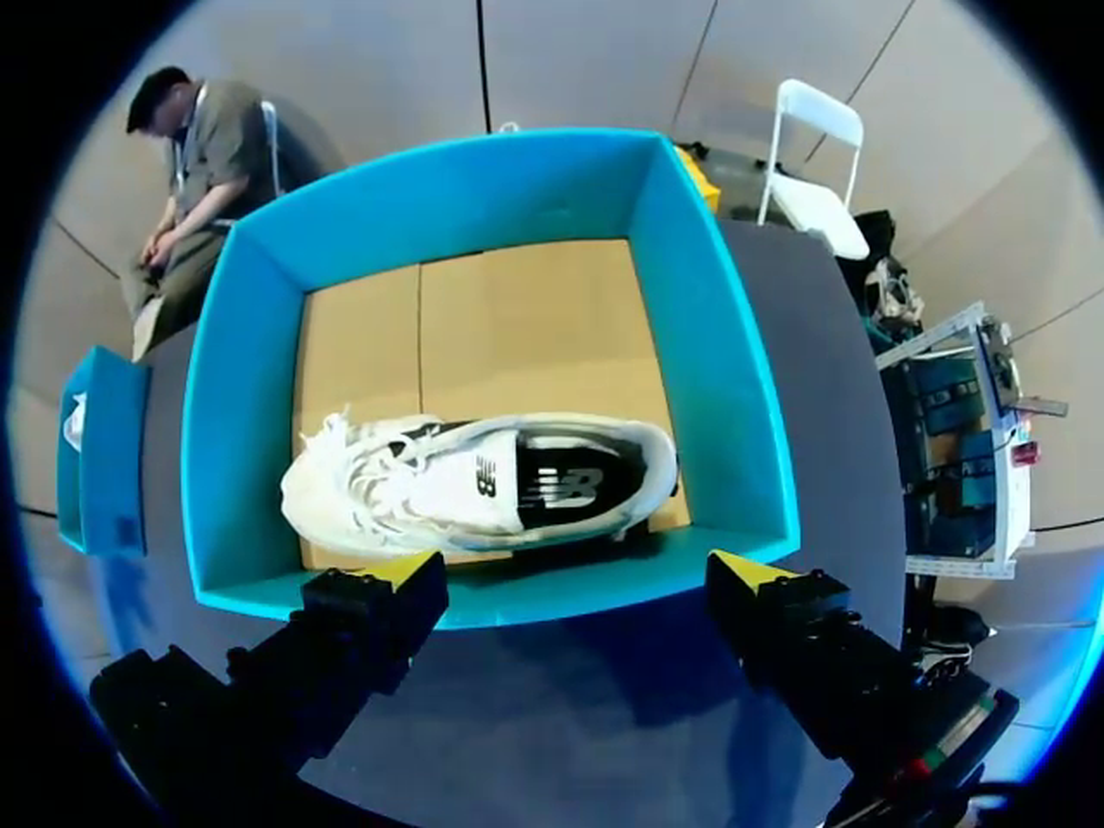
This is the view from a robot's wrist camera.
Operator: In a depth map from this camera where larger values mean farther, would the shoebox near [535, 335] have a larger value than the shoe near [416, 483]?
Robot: Yes.
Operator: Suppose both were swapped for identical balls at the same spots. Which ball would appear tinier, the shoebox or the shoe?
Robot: The shoebox.
